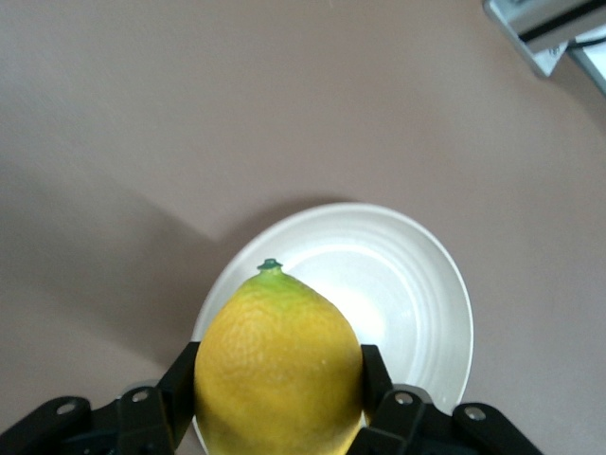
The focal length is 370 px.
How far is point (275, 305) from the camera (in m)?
0.128
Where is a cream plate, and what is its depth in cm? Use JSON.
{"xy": [407, 303], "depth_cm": 26.7}
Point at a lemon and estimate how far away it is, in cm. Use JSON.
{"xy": [280, 370], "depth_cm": 11.7}
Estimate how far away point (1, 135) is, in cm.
18.7
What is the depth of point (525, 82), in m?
0.303
